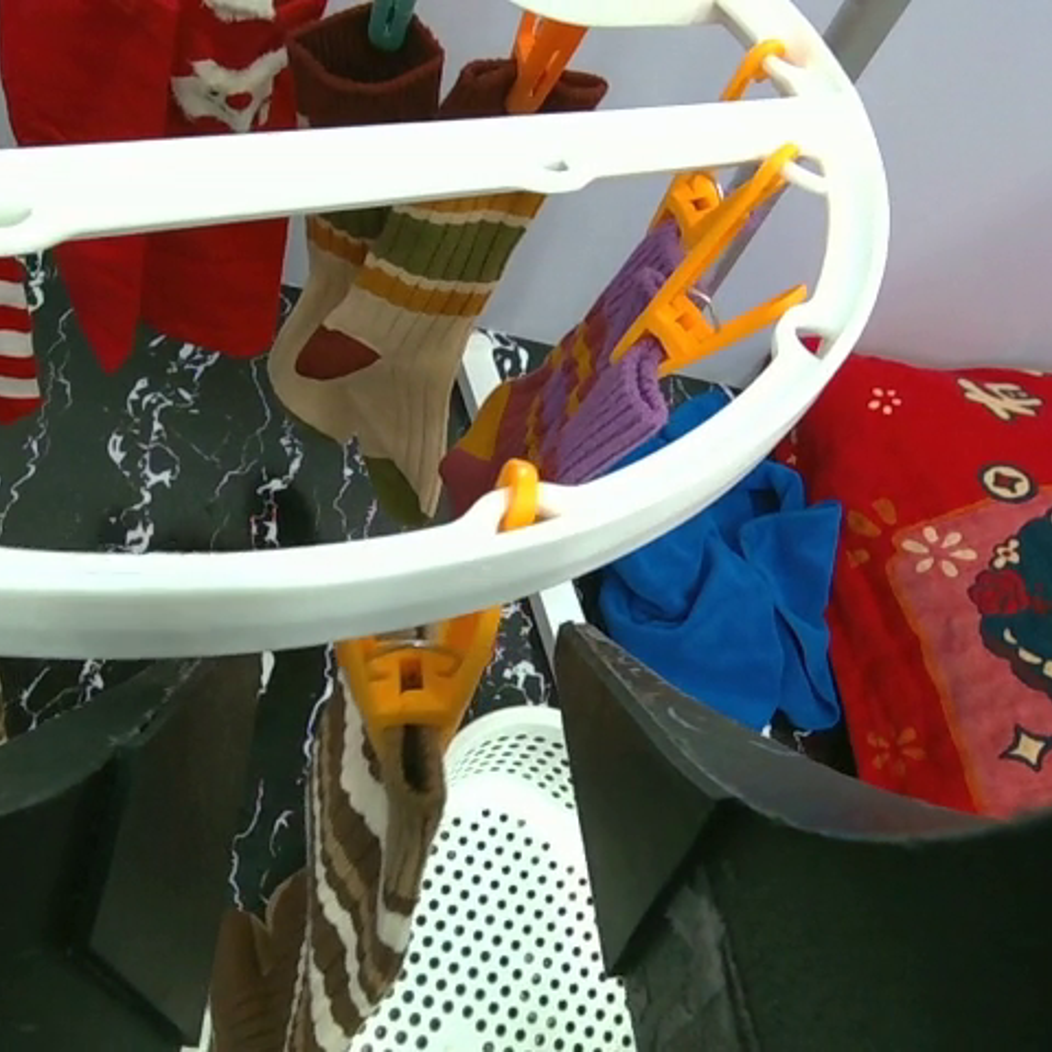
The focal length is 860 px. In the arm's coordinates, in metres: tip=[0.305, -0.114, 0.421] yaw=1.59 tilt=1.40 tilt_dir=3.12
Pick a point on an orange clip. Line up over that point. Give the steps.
Orange clip: at (413, 680)
Going straight down, the gripper lands at: (413, 644)
Offset right in the picture ~ 0.003 m
Offset up in the picture ~ -0.002 m
Picture right, in the arm's axes = (cos(yaw), sin(yaw)) = (cos(1.59), sin(1.59)) = (-0.019, 1.000)
Picture up, in the arm's axes = (-sin(yaw), cos(yaw)) = (-1.000, -0.019)
Move = offset right * picture right + offset up * picture up = 0.003 * (-0.019, 1.000) + (-0.002) * (-1.000, -0.019) = (0.002, 0.003) m
Goal = tip + move = (0.305, -0.114) + (0.002, 0.003) = (0.307, -0.111) m
Length of the move = sqrt(0.002**2 + 0.003**2) = 0.004 m
Already lined up (within 0.02 m)? 0.004 < 0.02, so yes
